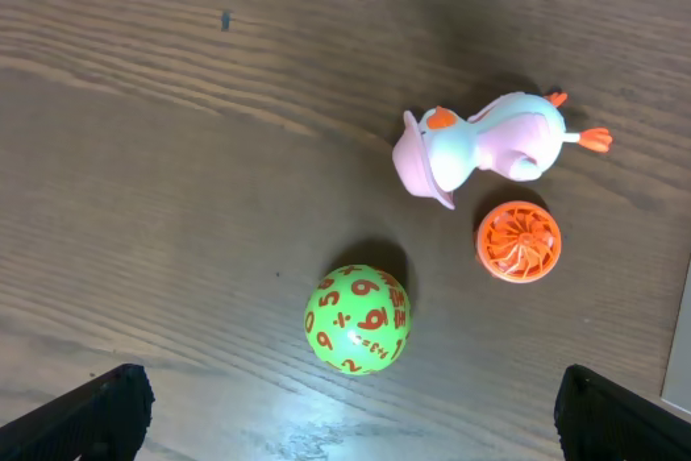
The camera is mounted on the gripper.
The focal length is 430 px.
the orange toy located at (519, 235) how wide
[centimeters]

The orange toy located at (519, 235): about 5.2 centimeters.

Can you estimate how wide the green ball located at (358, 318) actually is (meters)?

Close to 0.061 meters.

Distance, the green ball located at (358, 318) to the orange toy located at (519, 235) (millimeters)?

It's about 117 millimeters.

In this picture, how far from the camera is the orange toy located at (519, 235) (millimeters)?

269 millimeters or so.

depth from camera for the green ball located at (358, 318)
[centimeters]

Its depth is about 23.5 centimeters.

